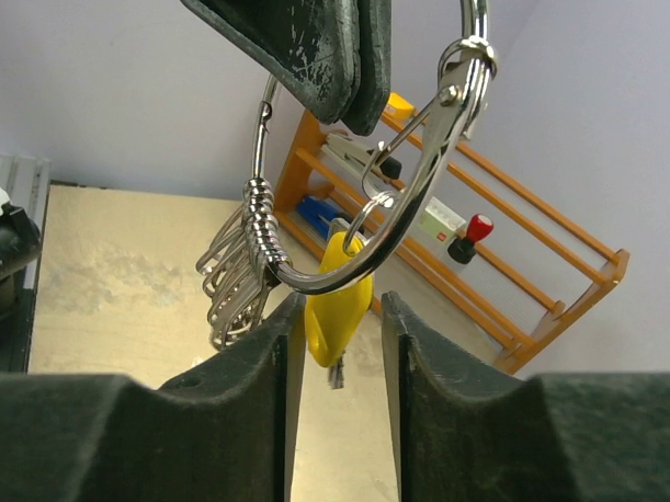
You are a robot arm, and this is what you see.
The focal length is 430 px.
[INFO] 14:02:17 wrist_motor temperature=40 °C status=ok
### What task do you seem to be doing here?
I seem to be handling a metal ring that has a yellow-headed item and metal clips hanging on it.

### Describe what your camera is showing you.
A shiny metal ring with clips and a yellow-headed item hangs close to the dark gripper fingers, with a wooden rack holding stationery-like items on a pale surface behind it.

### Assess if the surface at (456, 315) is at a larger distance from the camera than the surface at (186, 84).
yes

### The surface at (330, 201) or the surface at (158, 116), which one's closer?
the surface at (158, 116)

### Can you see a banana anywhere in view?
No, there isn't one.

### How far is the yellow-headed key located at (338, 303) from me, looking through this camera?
5.3 in

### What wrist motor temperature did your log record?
40 °C

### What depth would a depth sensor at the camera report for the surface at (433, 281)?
32.3 in

